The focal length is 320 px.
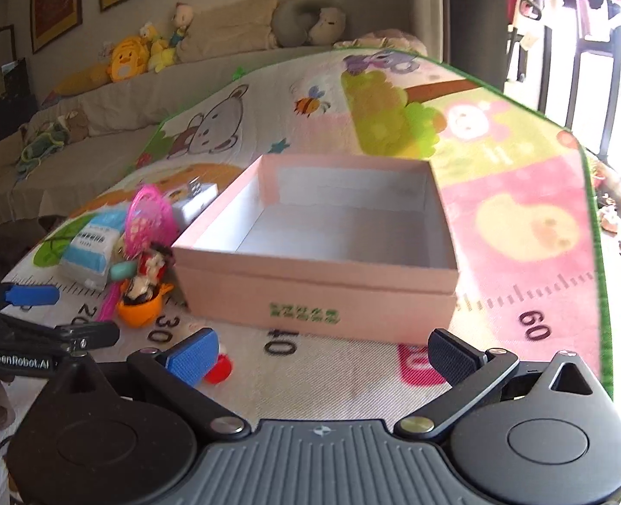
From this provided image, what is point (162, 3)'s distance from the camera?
1.191 m

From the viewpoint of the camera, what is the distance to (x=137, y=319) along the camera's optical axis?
0.745 feet

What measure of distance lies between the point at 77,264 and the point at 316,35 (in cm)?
125.5

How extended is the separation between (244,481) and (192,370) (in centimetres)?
6.5

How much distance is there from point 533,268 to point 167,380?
30.7cm

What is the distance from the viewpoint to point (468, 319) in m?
0.232

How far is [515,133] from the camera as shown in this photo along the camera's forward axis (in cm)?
38.8

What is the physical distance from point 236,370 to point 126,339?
0.108 m

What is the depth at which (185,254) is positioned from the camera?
0.728 feet

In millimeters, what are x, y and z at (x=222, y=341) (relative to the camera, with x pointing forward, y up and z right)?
(234, -67, -67)

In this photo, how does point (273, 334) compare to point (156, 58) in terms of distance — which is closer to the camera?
point (273, 334)

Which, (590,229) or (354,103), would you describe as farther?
(354,103)

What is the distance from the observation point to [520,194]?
32.9 centimetres

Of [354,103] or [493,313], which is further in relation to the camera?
[354,103]

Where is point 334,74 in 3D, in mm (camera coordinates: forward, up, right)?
(580, 358, 45)

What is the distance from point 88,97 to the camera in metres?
1.350

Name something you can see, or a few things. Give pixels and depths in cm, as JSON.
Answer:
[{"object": "sofa", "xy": [102, 96], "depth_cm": 134.1}, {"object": "pink open box", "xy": [318, 295], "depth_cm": 21.1}, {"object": "cartoon play mat", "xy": [512, 230], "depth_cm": 29.8}]

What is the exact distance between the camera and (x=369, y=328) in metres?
0.218
